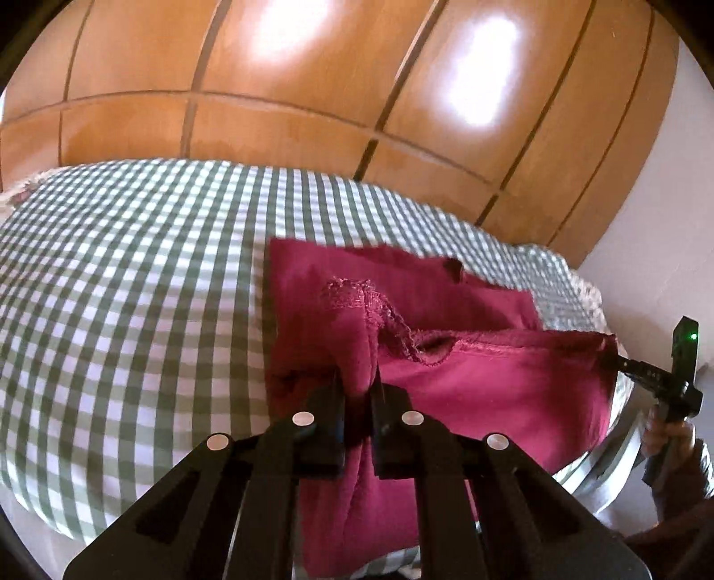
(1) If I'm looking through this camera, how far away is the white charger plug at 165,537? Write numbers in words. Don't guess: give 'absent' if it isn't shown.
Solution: absent
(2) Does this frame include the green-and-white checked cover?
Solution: yep
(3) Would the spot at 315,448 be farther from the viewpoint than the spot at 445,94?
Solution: nope
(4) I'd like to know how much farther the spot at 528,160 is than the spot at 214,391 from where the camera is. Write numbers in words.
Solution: forty-two centimetres
